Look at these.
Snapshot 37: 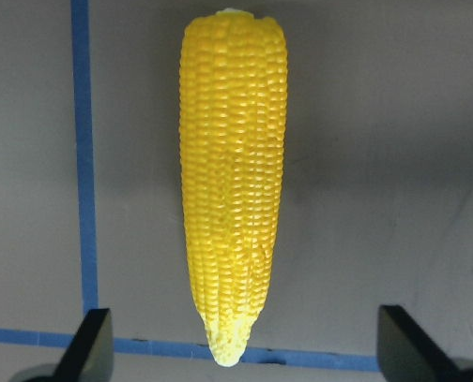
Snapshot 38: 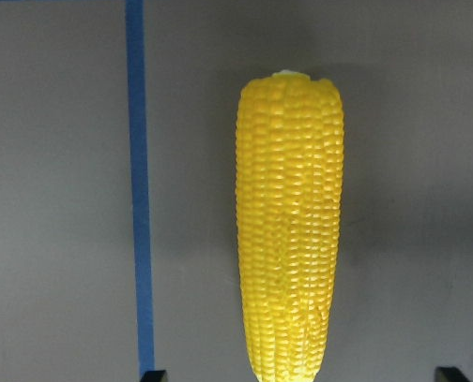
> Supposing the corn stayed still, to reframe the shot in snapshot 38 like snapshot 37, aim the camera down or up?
down
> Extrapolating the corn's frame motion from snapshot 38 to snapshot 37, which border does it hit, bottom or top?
top
